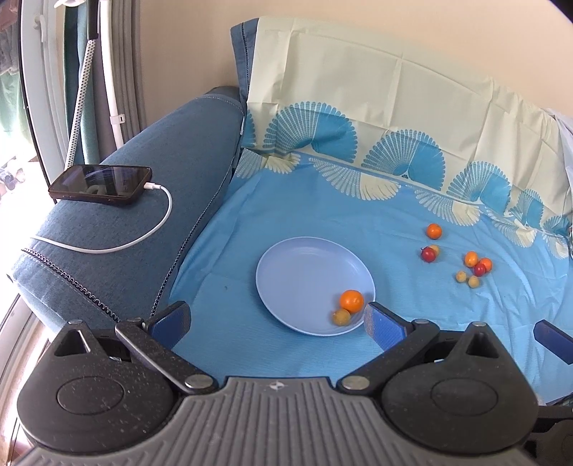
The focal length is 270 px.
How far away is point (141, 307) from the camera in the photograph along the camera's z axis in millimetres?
288

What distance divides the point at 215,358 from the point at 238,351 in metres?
0.033

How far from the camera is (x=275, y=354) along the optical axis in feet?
1.108

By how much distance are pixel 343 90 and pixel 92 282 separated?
674 mm

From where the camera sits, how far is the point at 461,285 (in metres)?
0.464

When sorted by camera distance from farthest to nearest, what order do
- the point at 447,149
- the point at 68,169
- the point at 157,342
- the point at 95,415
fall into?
1. the point at 447,149
2. the point at 68,169
3. the point at 157,342
4. the point at 95,415

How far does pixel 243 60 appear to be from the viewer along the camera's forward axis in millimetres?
616

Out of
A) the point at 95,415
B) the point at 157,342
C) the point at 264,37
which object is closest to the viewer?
the point at 95,415

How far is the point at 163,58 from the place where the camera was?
2.385 ft

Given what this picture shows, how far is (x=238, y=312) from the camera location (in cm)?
37.6

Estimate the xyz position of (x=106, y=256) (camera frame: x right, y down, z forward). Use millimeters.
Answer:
(-188, 18, 245)

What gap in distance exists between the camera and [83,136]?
613mm

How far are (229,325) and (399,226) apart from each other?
43.5cm

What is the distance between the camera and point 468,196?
2.261ft

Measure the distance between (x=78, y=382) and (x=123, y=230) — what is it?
0.266m

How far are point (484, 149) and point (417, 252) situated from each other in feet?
1.517

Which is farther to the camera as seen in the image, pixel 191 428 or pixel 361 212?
pixel 361 212

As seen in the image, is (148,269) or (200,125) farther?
(200,125)

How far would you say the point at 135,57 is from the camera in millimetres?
696

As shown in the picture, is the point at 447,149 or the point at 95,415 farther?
the point at 447,149

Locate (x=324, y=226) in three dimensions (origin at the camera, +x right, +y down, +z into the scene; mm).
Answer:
(91, -29, 542)

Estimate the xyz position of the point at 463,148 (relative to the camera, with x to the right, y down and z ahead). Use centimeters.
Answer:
(55.2, -27.4, 62.7)

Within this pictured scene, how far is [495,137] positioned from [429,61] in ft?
1.033
